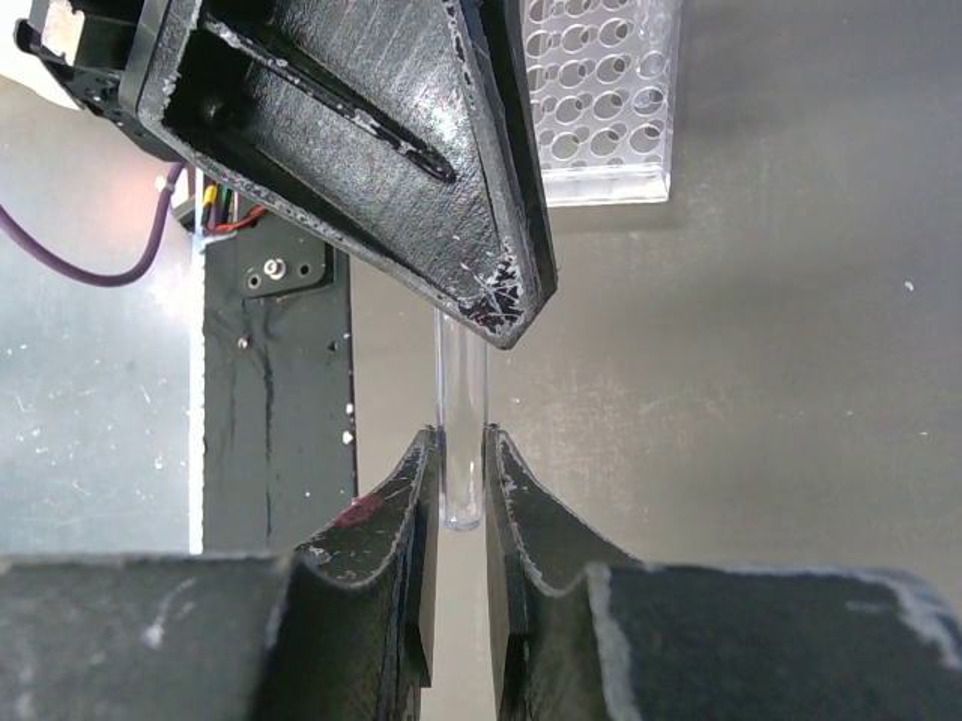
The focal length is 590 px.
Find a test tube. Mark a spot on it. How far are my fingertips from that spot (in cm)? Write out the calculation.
Where the fingertips would meet: pixel (466, 445), depth ≈ 14.9 cm
Test tube: pixel (462, 352), depth ≈ 14.0 cm
Forward = object depth - fingertip depth = 14.0 - 14.9 = -0.9 cm
Right of the fingertips ≈ -0.1 cm
Down from the fingertips ≈ -2.3 cm
Distance = √(forward² + right² + down²) = √((-0.9)² + (-0.1)² + (-2.3)²) = 2.5 cm
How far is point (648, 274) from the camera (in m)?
0.29
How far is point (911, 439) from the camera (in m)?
0.24
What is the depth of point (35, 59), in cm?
25.2
